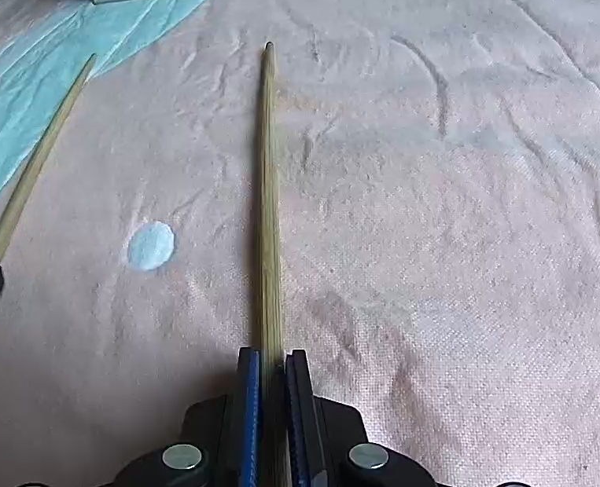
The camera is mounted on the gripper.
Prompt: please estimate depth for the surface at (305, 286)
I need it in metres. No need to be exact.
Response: 0.15 metres

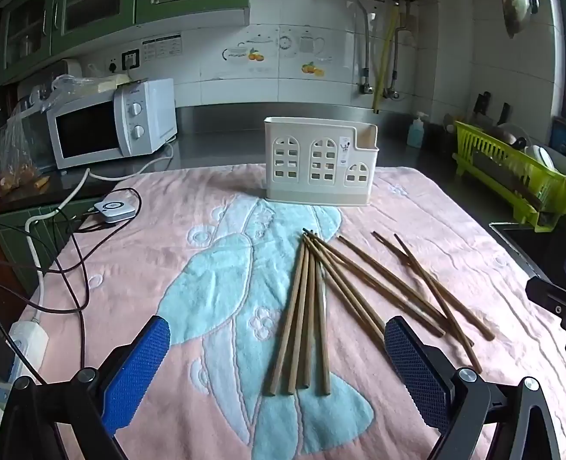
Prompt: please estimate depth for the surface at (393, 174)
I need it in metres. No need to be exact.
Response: 0.63 metres

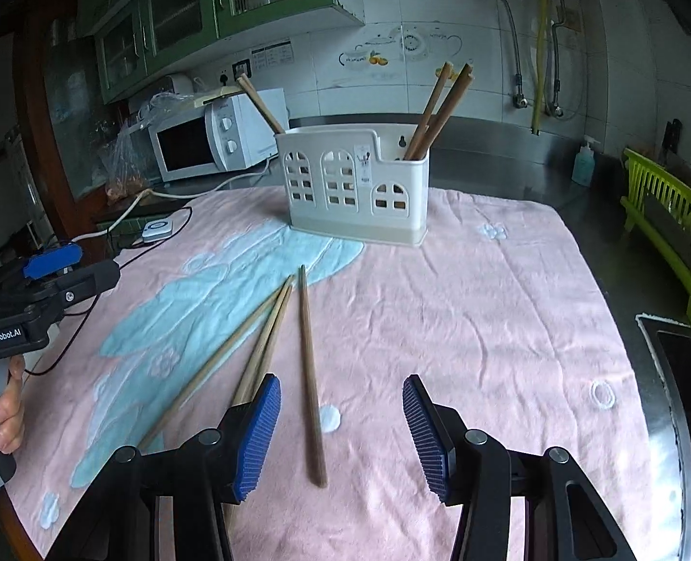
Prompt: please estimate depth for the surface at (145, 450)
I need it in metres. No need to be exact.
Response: 0.17 metres

